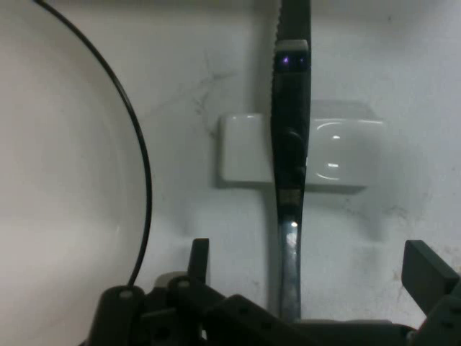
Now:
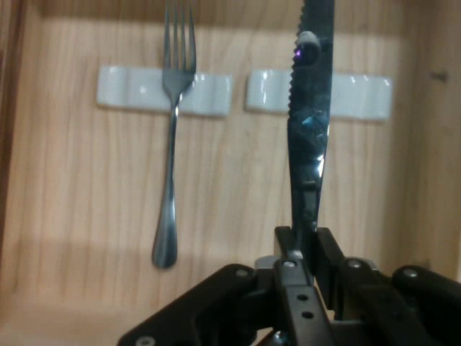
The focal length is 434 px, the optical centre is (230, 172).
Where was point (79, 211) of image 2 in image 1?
out of view
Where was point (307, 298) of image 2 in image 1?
on the gripper
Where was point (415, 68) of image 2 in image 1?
out of view
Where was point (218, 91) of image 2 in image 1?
out of view
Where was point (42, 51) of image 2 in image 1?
out of view
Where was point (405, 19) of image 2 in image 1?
out of view
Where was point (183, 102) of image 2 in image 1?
out of view
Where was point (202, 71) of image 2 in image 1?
out of view
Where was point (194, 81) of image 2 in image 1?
out of view
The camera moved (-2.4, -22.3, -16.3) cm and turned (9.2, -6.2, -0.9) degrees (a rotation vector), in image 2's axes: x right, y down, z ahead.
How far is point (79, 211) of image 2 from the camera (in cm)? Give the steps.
Same point in image 1: out of view, so can't triangulate
Depth by eye ≈ 37.6 cm
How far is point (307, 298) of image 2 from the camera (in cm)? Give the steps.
Same point in image 1: it moves with the camera, so can't triangulate
Depth by eye ≈ 11.4 cm
